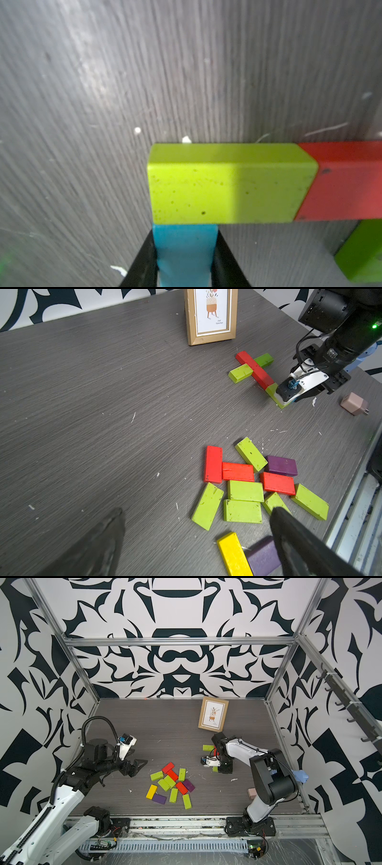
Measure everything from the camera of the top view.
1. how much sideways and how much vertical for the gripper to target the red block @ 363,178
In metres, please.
Roughly 0.063 metres right and 0.052 metres up.
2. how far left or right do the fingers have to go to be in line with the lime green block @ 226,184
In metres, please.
Should be 0.014 metres right.
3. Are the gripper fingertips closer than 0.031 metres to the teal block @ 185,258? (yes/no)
yes
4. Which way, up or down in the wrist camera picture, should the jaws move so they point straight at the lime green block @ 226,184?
Shift up.
